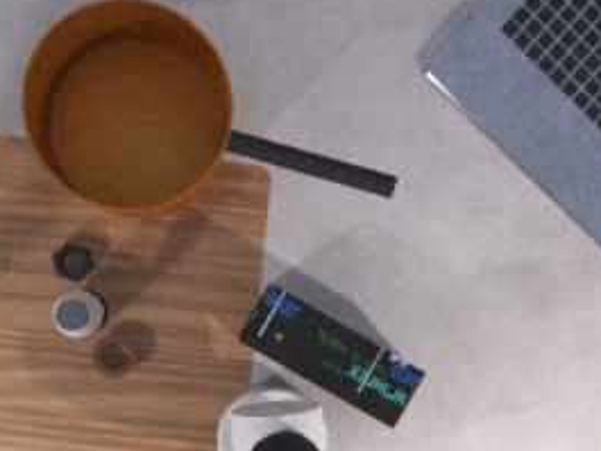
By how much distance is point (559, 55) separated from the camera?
3.040 feet

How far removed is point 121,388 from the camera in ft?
2.784

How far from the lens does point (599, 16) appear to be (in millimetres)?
937

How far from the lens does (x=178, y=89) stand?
87.9cm

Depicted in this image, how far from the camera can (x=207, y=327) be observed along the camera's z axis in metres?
0.866
